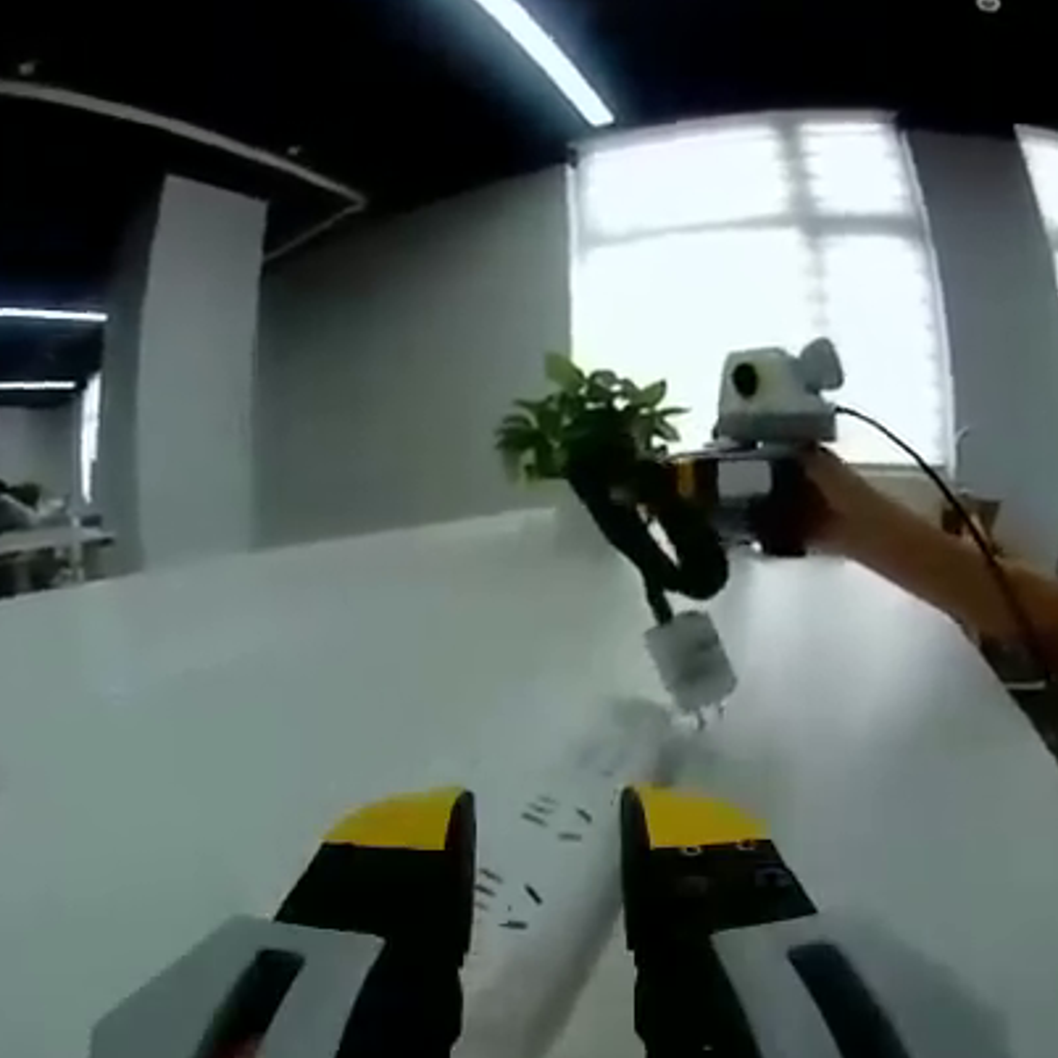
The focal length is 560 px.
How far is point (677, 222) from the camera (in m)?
2.219
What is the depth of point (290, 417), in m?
3.342
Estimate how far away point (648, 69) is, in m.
1.869
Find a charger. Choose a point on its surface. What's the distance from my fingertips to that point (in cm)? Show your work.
Where the fingertips would meet: at (523, 749), depth ≈ 12.4 cm
Charger: at (690, 664), depth ≈ 28.4 cm
Forward = object depth − fingertip depth = 28.4 − 12.4 = 16.0 cm
Right of the fingertips ≈ 8.6 cm
Down from the fingertips ≈ 1.9 cm
Distance = √(forward² + right² + down²) = √(16.0² + 8.6² + 1.9²) = 18.3 cm
